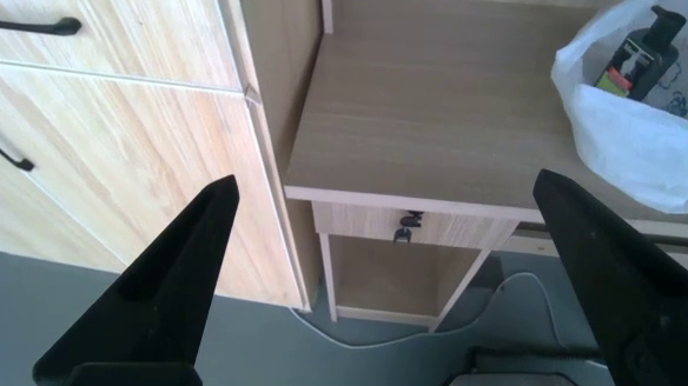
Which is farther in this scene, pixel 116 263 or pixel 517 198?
pixel 116 263

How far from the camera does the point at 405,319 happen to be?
1046mm

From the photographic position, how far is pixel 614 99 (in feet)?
1.401

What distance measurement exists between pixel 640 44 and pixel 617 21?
0.137 feet

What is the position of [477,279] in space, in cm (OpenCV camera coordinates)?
(40.3, 26.3, 117.6)

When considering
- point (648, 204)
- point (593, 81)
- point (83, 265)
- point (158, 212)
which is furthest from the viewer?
point (83, 265)

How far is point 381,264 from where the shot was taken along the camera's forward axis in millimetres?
1077

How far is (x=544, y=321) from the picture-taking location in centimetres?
109.9

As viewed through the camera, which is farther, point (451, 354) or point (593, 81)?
point (451, 354)

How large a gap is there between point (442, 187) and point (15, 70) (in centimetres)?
53.7

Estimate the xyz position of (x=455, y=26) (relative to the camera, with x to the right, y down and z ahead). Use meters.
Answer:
(0.199, -0.299, 0.706)

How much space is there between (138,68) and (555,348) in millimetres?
1166

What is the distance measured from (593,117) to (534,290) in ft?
2.790

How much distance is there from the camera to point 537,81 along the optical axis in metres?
0.625

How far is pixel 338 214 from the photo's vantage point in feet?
1.871

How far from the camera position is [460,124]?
1.857ft

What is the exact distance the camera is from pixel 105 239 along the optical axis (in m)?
0.883

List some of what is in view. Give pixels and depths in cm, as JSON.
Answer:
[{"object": "dark bottle", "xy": [643, 42], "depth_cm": 51.6}]
